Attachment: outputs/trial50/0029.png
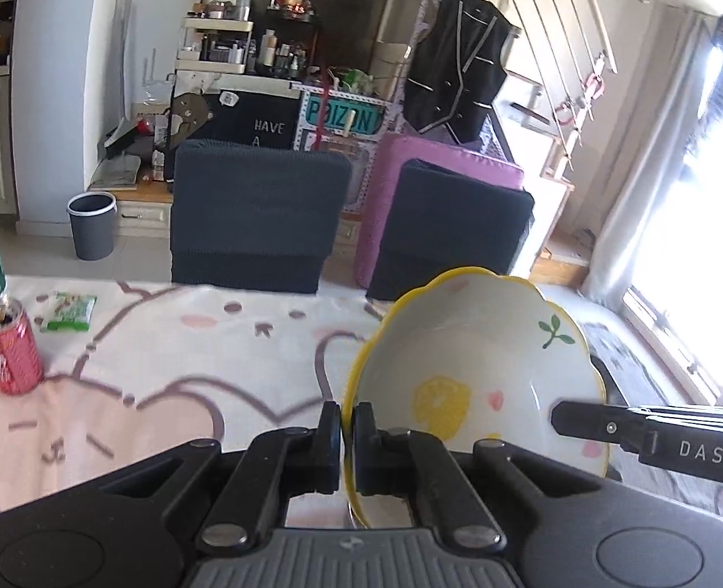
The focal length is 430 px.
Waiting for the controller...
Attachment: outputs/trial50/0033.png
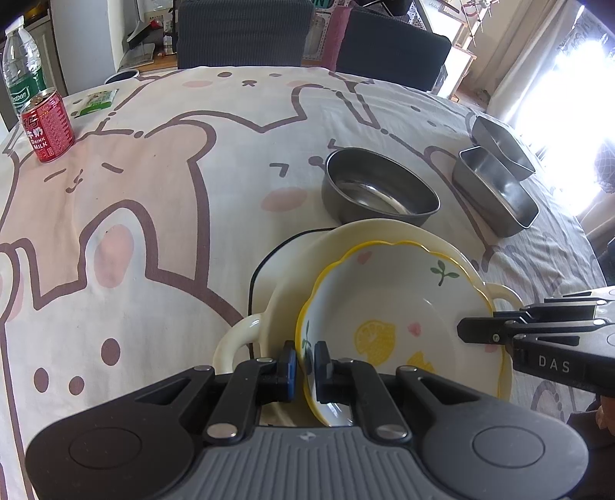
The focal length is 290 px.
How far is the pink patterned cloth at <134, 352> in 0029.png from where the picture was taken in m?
0.45 meters
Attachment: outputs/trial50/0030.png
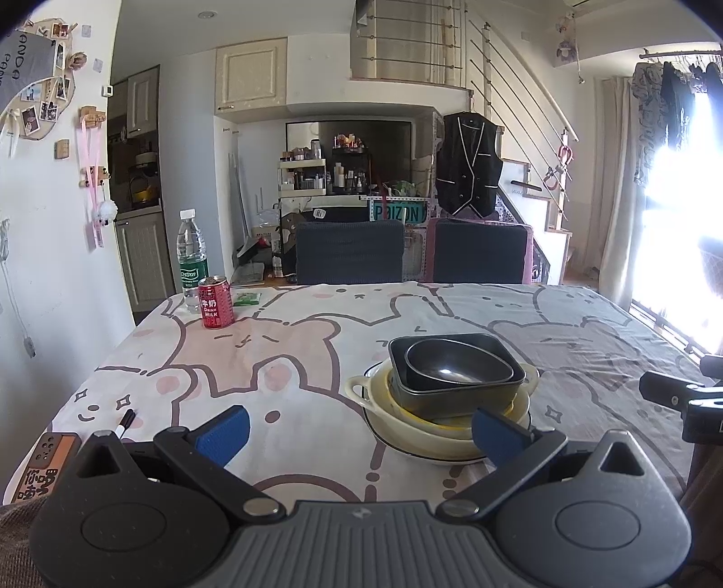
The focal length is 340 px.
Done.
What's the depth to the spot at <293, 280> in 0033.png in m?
0.17 meters
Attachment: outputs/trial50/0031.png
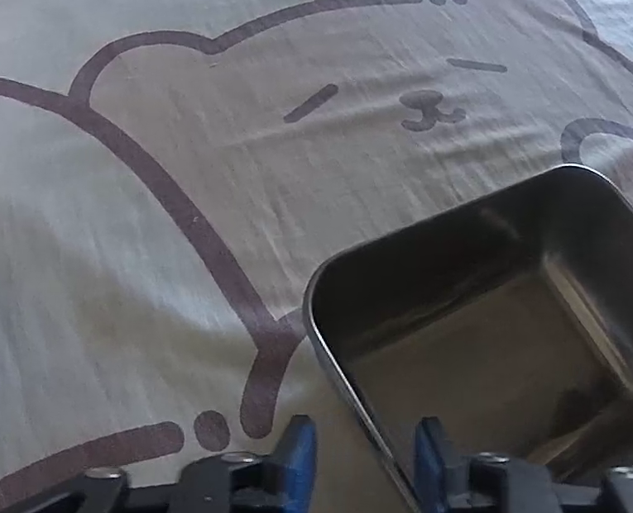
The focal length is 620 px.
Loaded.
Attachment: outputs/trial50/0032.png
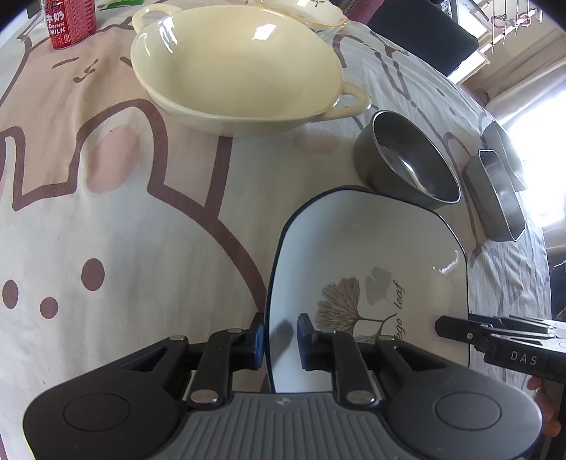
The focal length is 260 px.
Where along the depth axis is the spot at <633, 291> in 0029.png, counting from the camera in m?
2.71 meters
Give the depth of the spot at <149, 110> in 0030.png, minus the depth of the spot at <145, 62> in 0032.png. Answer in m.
1.52 meters
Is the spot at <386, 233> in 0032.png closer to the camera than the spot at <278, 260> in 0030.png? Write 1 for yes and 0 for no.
1
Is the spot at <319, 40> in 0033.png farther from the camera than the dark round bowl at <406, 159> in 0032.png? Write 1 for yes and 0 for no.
1
